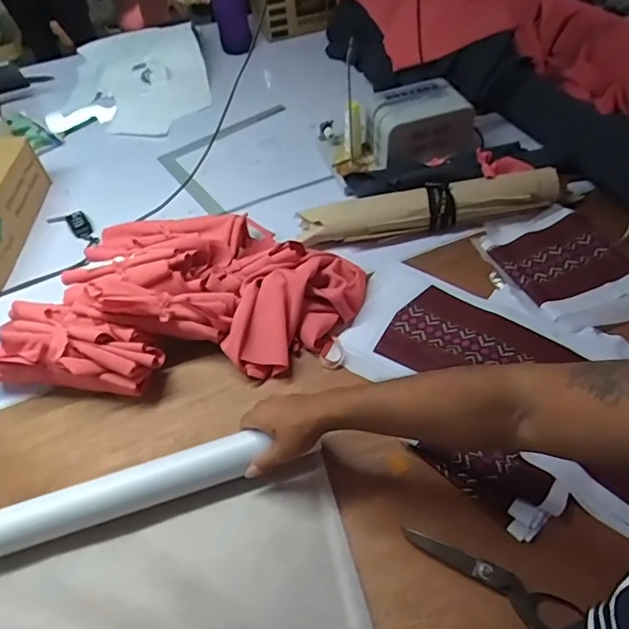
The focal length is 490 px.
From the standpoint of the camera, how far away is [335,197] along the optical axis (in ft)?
3.32

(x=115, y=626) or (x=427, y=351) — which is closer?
(x=115, y=626)

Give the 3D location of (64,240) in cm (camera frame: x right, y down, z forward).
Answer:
(-50.4, -14.8, 98.5)

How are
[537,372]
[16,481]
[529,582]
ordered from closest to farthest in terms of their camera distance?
[537,372] < [529,582] < [16,481]

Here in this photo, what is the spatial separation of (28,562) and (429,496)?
49.1cm

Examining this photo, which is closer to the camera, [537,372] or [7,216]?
[537,372]

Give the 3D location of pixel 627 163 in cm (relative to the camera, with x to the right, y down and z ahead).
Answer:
(60.5, -29.2, 94.8)

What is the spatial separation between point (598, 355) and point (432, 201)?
0.38m

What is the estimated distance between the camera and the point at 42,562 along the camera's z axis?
0.59 meters

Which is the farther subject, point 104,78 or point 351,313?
point 104,78

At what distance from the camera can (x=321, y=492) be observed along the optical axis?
0.63 meters

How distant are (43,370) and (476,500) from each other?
0.62m

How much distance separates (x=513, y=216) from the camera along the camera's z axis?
903 millimetres

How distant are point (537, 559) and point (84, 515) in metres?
0.54

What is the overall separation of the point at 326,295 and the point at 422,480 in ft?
1.00

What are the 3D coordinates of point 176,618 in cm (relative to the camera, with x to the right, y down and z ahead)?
(-15.4, 33.9, 54.6)

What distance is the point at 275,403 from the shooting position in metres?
0.61

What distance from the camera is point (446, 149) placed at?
1.00 m

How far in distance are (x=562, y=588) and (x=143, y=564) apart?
0.48 metres

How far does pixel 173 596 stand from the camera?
1.843ft

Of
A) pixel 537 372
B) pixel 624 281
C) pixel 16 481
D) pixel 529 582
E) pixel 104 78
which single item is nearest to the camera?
pixel 537 372

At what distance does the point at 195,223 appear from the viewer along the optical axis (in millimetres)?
880

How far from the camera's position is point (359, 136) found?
1057 millimetres
